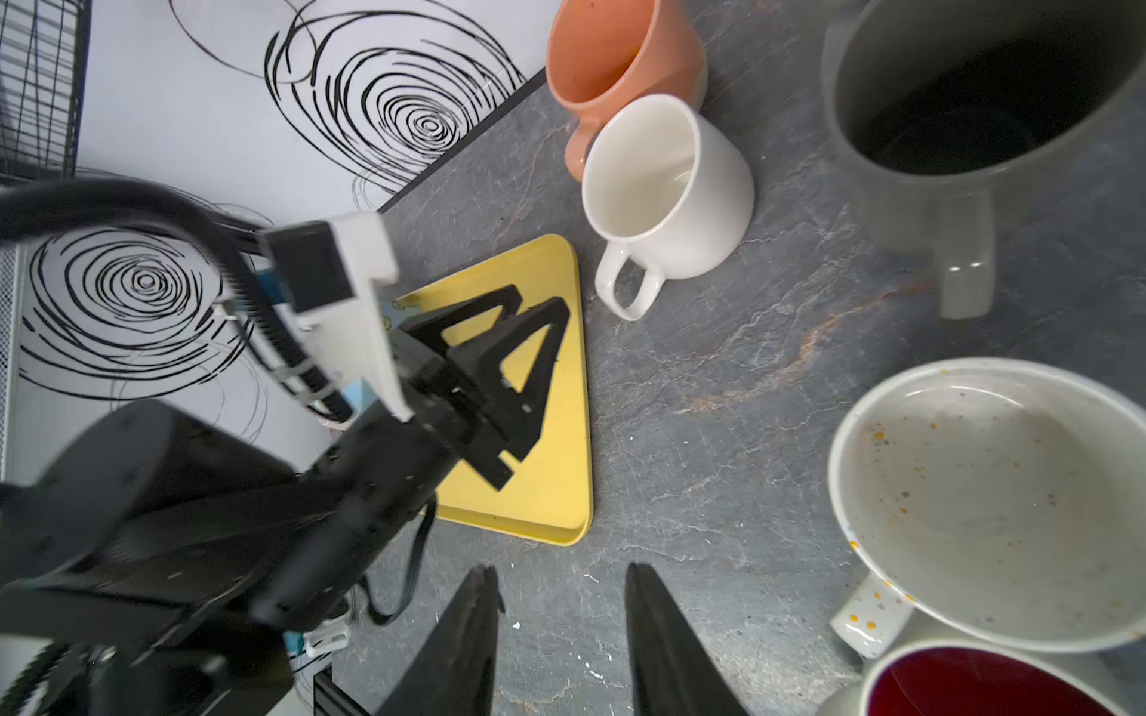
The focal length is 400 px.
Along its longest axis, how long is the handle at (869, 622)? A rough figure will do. Approximately 28 millimetres.
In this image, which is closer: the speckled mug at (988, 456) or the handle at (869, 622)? The handle is nearer the lens.
